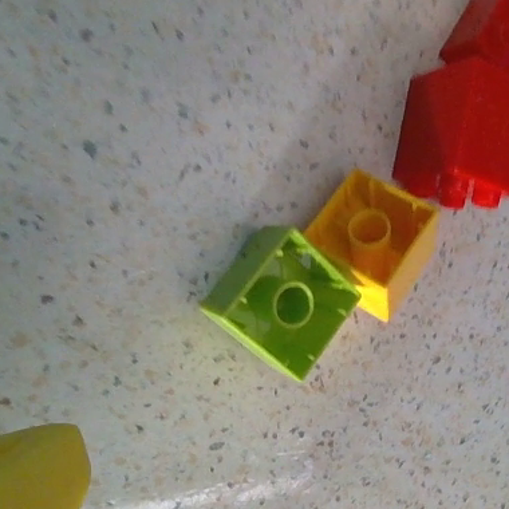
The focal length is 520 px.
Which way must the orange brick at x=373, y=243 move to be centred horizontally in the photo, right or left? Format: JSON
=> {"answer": "left"}
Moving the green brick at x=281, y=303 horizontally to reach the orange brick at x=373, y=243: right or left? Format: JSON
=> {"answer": "right"}
